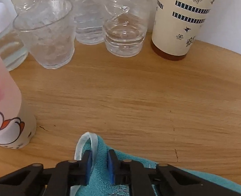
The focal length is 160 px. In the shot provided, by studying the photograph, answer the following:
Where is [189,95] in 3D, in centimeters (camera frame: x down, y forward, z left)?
(-0.5, 22.3, -9.9)

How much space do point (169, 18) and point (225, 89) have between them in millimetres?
149

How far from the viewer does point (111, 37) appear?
0.22m

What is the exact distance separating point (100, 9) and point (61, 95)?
0.13 meters

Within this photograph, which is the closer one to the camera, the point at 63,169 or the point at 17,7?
the point at 63,169

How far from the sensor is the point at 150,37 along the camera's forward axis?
280mm

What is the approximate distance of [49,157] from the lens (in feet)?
0.54

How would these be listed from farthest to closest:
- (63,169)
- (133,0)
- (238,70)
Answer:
1. (238,70)
2. (133,0)
3. (63,169)

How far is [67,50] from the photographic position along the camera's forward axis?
0.709 ft

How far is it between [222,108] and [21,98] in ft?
0.88

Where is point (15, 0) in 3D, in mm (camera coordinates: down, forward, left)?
(-150, 173, 147)

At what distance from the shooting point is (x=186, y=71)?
9.70 inches

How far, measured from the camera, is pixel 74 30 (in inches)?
8.46

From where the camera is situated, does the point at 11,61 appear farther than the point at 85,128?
Yes

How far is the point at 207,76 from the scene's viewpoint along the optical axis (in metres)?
0.25

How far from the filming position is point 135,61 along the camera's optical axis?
0.812ft

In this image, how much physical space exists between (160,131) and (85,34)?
0.18 m
